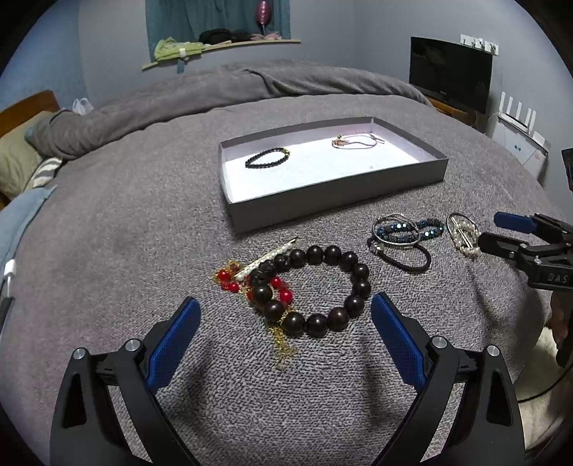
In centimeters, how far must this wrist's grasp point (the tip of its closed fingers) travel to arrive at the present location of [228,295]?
5.5

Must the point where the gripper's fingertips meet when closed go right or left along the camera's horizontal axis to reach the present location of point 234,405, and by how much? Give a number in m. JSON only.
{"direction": "left", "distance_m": 0.031}

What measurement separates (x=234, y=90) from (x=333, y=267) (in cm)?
72.9

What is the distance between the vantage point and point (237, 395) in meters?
0.104

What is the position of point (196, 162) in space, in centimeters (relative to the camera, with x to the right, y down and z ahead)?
(-15.4, -12.7, 34.1)

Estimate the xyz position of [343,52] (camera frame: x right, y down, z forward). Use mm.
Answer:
(653, -2104, 1807)

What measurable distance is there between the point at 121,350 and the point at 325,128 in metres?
0.394

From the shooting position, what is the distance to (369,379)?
0.109 meters

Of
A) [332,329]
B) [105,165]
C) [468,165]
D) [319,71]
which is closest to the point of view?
[332,329]

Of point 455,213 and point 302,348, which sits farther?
point 455,213

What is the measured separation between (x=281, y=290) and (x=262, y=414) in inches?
3.49

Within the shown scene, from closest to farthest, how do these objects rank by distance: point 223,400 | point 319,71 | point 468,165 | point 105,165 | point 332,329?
point 223,400
point 332,329
point 468,165
point 105,165
point 319,71

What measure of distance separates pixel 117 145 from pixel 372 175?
75.5cm

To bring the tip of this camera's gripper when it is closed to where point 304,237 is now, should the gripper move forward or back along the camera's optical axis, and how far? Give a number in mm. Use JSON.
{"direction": "forward", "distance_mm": 68}

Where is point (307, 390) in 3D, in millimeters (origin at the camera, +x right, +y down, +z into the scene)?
(12, 91, 107)

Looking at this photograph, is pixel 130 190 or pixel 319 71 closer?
pixel 130 190

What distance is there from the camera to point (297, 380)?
0.111 m

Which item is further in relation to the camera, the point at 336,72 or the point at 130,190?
the point at 336,72

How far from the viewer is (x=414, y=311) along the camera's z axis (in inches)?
5.32

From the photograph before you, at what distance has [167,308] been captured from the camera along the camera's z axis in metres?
0.149

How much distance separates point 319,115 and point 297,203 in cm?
39.0

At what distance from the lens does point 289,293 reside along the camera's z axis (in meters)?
0.152

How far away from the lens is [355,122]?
13.94 inches

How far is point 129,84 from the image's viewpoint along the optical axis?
132.9cm

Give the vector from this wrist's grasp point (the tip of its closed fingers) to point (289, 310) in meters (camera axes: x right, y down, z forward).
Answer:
(0.003, 0.016, 0.016)

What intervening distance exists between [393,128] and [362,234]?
0.255m

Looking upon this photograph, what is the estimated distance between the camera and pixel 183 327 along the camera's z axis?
0.290 feet
